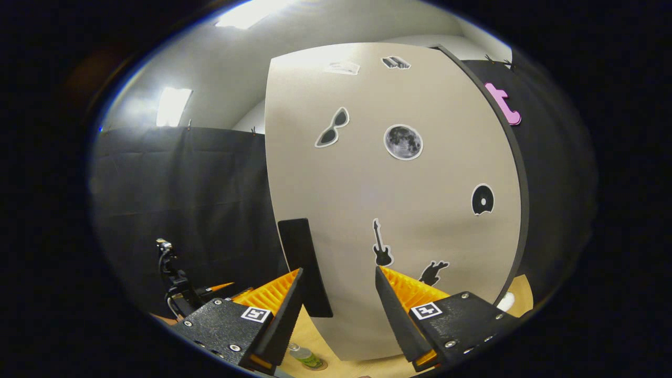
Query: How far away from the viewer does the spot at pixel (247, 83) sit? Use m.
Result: Approximately 1.581 m
